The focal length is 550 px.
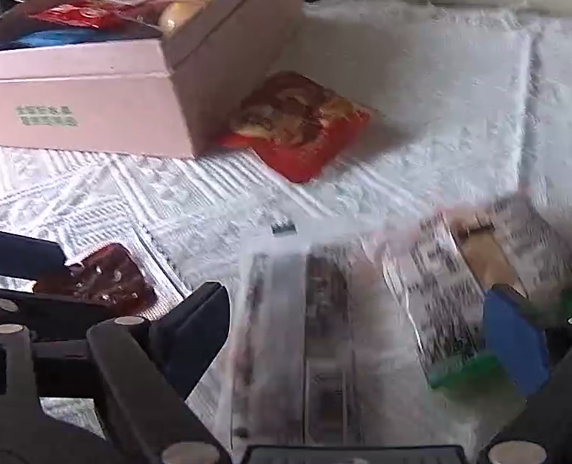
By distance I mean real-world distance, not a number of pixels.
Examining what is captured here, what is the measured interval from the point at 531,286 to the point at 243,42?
0.751ft

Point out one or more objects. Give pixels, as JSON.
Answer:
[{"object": "long clear packet", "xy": [307, 329]}]

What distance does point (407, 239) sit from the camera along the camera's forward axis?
20.0 centimetres

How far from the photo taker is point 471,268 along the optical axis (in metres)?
0.178

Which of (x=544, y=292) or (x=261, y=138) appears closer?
(x=544, y=292)

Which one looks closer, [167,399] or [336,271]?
[167,399]

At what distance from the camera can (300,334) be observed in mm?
196

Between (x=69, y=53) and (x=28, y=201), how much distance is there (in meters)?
0.084

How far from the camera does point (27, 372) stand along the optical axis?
0.078m

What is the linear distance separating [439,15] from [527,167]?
7.91 inches

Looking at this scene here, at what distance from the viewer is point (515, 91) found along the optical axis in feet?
0.957

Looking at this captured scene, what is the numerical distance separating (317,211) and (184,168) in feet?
0.268

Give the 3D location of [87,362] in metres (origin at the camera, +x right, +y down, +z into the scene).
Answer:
(-0.033, 0.022, 0.086)

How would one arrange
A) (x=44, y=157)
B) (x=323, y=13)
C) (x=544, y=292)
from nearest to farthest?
(x=544, y=292) → (x=44, y=157) → (x=323, y=13)

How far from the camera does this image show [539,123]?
267 millimetres

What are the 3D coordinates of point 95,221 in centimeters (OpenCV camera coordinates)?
(-9.4, -0.3, 26.3)

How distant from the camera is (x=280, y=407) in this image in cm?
17.5

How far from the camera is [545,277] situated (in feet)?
0.545
